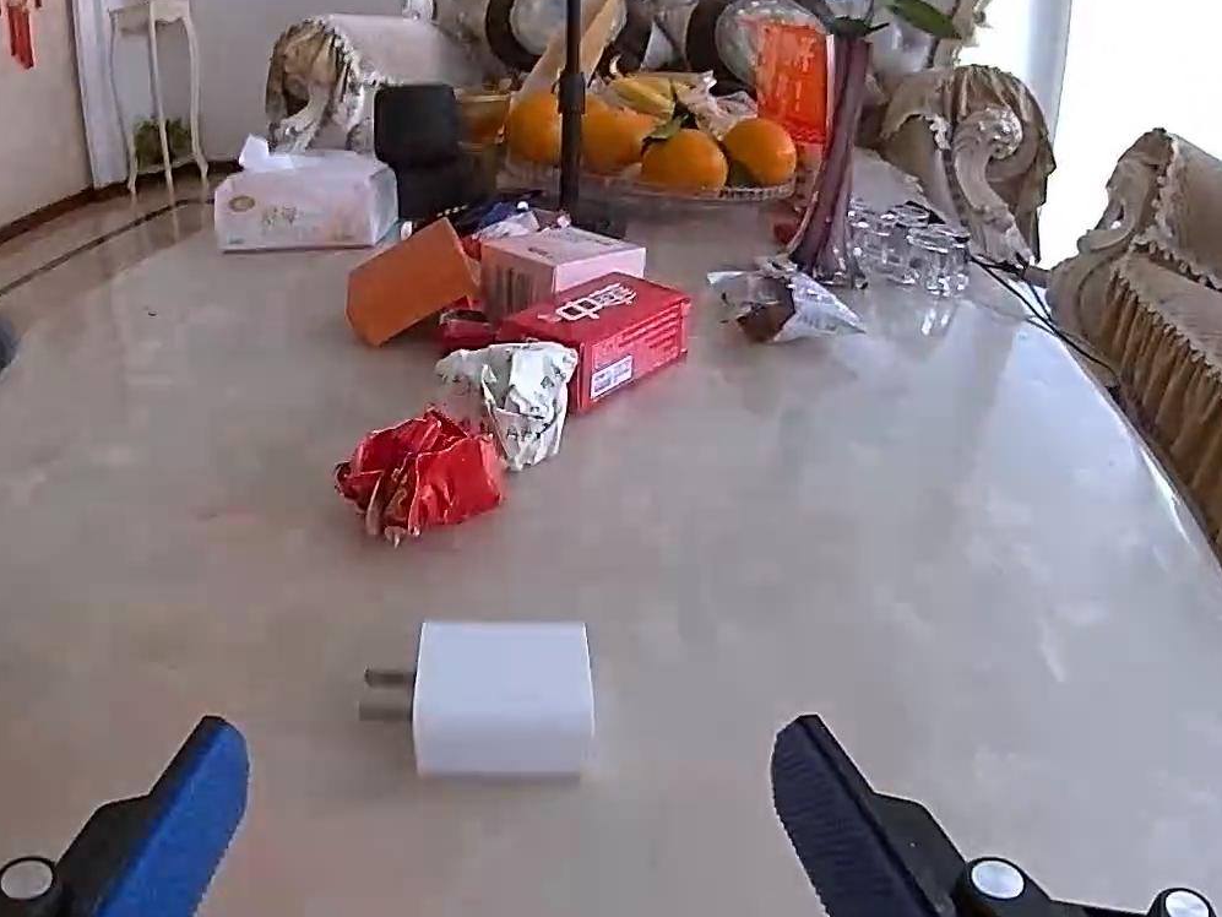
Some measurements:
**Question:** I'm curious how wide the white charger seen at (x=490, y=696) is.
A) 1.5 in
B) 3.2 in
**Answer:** A) 1.5 in

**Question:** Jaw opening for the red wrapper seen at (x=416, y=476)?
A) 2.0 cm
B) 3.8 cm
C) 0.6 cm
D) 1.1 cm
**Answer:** B) 3.8 cm

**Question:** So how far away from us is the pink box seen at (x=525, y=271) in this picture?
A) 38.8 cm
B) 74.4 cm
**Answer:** A) 38.8 cm

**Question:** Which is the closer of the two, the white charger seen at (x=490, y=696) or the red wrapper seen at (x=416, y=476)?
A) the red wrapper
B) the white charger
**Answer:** B) the white charger

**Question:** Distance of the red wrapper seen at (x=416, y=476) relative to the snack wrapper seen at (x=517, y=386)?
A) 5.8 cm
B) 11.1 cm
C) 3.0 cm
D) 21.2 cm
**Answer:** A) 5.8 cm

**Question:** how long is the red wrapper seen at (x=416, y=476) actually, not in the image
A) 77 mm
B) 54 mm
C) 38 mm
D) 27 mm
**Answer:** B) 54 mm

